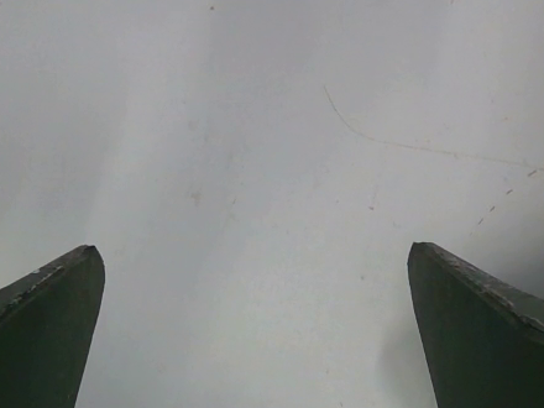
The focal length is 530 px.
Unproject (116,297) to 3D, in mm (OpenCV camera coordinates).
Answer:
(-91, 55, 311)

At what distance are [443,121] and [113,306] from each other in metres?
0.23

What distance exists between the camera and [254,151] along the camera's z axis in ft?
1.08

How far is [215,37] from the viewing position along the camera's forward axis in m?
0.35

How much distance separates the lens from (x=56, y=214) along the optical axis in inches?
12.65

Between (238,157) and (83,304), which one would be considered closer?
(83,304)

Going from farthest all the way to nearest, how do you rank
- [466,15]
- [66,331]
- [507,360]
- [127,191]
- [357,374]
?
[466,15]
[127,191]
[357,374]
[66,331]
[507,360]

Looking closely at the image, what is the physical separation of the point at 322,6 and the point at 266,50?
1.91 inches

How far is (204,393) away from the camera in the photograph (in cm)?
29.9

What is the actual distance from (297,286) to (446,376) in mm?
191

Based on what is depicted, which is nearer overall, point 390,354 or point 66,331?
point 66,331

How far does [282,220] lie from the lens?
32.1 centimetres

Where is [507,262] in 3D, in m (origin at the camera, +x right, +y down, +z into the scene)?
(0.138, 0.034, 0.316)

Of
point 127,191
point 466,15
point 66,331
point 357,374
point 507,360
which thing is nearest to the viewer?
point 507,360

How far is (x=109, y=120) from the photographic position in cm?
33.4

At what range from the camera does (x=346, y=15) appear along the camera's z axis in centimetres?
35.0

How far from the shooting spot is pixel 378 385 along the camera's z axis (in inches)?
11.85

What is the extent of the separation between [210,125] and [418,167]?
13.1 cm

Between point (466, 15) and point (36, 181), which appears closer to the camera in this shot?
point (36, 181)

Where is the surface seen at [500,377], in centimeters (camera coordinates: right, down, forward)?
(4.1, 3.1, 9.6)

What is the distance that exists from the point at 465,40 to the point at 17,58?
0.29 m

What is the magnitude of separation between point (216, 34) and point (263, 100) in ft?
0.19

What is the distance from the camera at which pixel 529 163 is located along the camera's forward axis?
12.93 inches
